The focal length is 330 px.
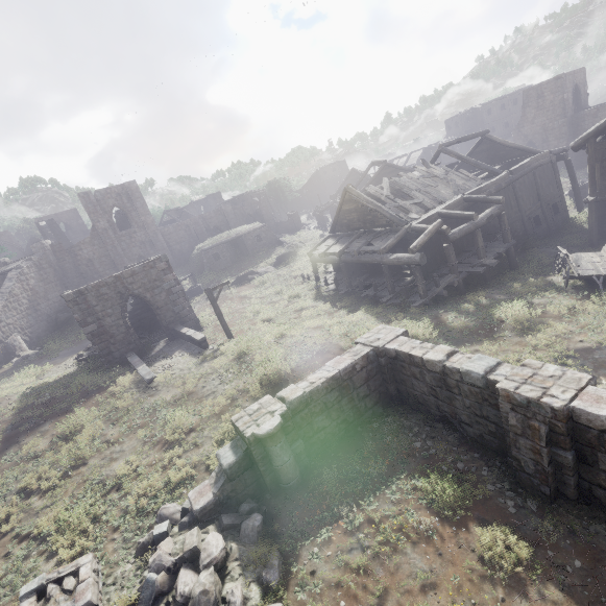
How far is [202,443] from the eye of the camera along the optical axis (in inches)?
466

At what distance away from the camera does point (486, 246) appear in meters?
19.6

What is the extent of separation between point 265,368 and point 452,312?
892 cm

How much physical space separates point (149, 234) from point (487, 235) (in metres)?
35.5

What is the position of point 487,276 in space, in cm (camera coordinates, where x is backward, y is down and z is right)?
(-1857, -149, 1045)

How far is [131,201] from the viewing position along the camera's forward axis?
1530 inches

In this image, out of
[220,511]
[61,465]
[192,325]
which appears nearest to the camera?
[220,511]

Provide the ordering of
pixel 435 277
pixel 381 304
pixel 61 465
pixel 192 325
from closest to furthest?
pixel 61 465
pixel 435 277
pixel 381 304
pixel 192 325

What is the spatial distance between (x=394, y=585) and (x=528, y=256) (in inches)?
795

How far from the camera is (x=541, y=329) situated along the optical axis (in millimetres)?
12888

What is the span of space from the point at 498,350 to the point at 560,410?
681cm

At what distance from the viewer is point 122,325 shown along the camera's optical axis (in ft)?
67.4

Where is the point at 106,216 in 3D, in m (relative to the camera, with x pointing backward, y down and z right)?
(-37.57, -9.65, -21.75)

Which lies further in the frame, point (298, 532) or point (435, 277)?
point (435, 277)

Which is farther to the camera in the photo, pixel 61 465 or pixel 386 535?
pixel 61 465

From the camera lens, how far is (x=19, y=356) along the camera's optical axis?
27419 mm

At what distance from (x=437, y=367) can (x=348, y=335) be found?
696 cm

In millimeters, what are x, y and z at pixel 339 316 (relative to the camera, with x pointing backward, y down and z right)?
(-19696, 787, 2177)

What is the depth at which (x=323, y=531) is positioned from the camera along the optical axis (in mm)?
7626

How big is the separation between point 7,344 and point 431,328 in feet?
104

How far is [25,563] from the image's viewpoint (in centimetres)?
883

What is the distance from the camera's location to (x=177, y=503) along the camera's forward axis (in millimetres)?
9424

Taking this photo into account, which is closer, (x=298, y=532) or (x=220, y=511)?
(x=298, y=532)
